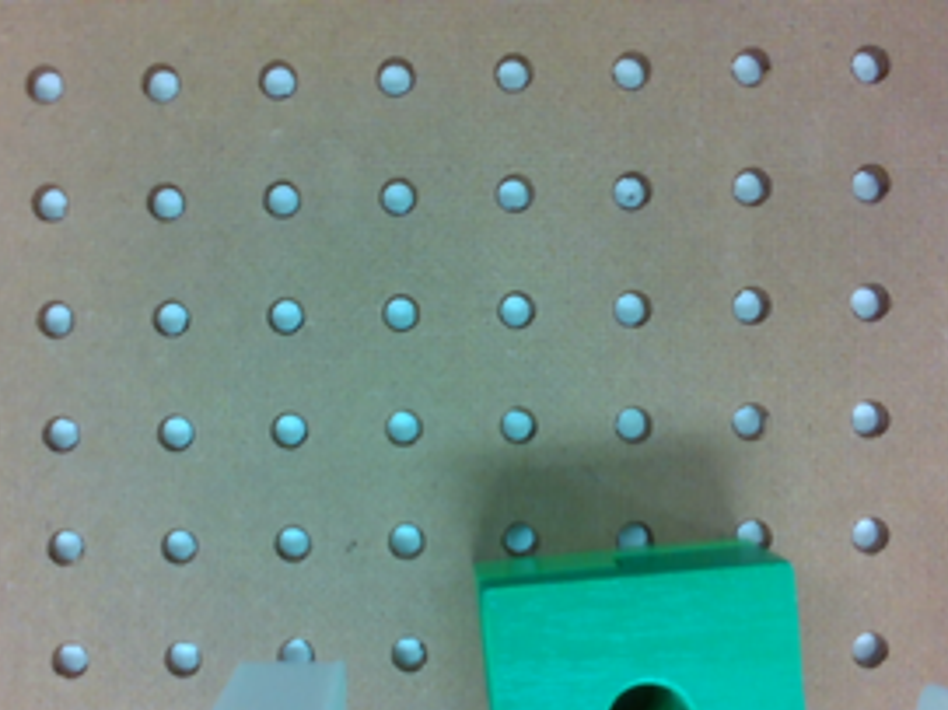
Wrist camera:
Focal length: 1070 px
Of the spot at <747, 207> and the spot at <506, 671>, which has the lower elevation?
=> Of the spot at <747, 207> and the spot at <506, 671>, the spot at <747, 207> is lower.
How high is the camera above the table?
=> The lens's height over the table is 236 mm.
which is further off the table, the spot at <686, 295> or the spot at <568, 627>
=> The one that's higher is the spot at <568, 627>.
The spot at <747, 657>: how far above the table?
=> Relative to the table, the height of the spot at <747, 657> is 32 mm.
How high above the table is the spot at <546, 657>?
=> Measured up from the table, the spot at <546, 657> is at 31 mm.
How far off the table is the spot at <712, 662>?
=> Relative to the table, the height of the spot at <712, 662> is 32 mm.
